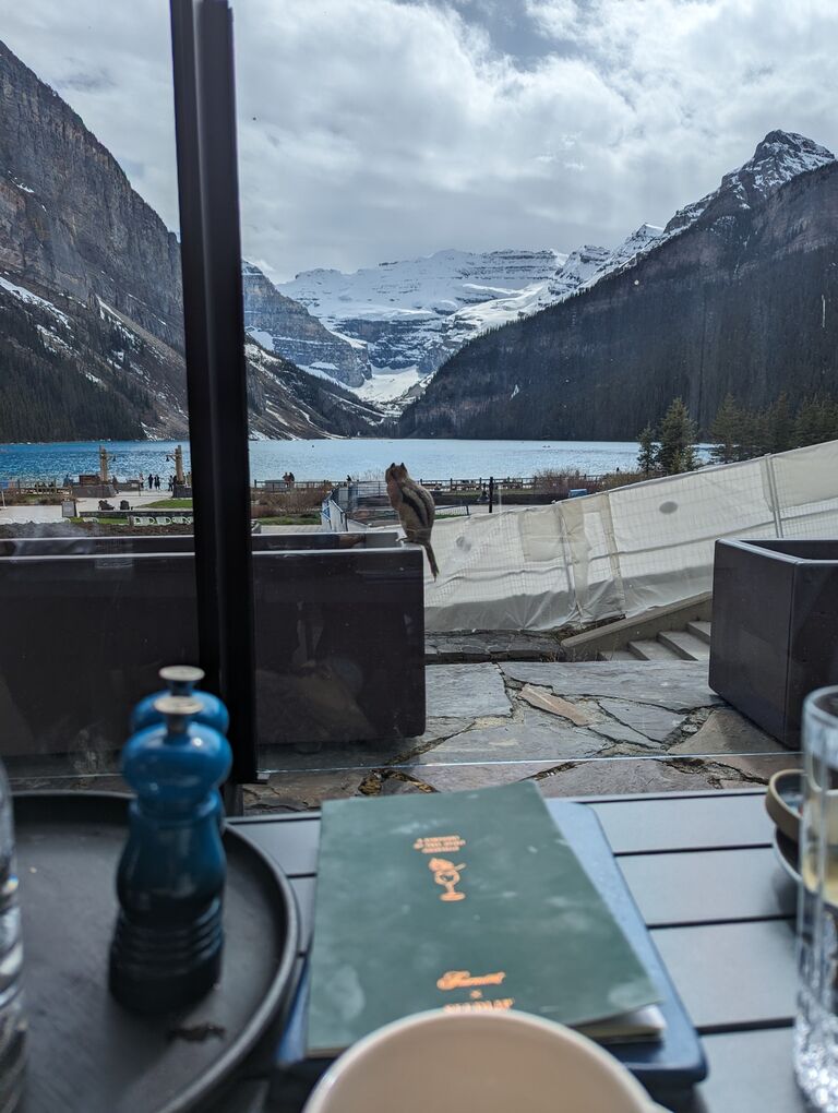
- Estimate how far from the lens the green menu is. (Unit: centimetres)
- about 43.6 cm
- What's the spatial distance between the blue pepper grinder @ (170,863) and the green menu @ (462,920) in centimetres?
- about 13.4 cm
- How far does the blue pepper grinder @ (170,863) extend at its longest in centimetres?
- about 13.5 cm
